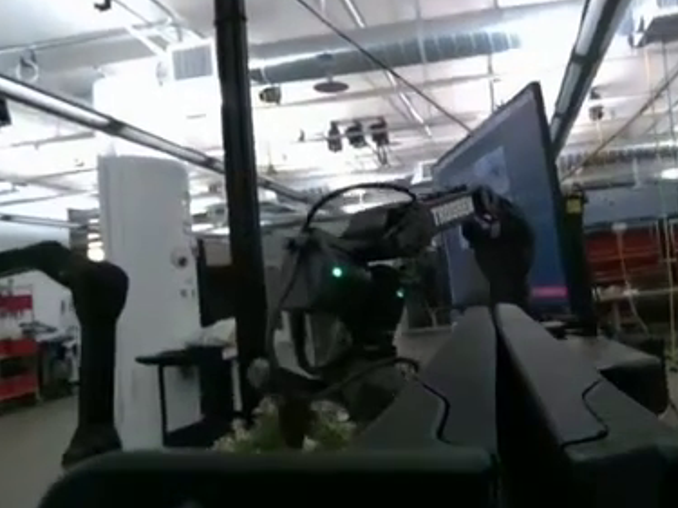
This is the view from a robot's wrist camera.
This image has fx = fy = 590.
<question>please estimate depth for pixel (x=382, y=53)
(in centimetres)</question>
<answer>334.2 cm</answer>
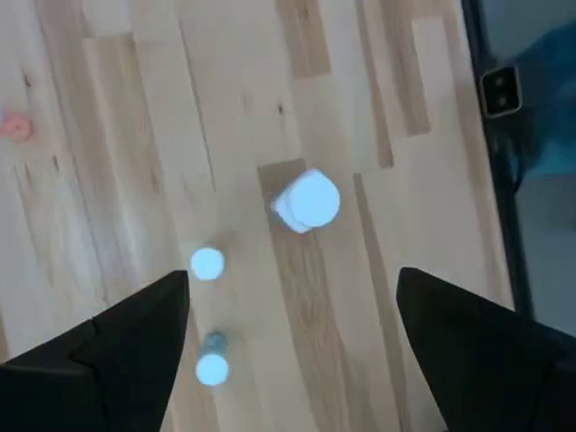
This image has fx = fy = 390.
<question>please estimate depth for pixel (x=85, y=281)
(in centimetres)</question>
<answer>34.9 cm</answer>
